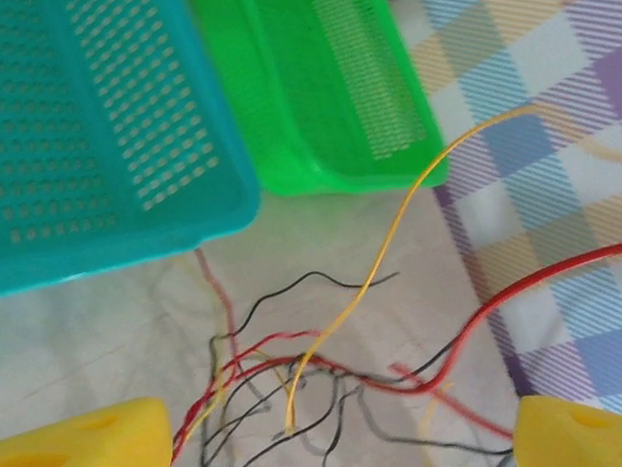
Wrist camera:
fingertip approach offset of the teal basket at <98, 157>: 28 cm
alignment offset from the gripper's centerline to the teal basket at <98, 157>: 18 cm left, then 3 cm down
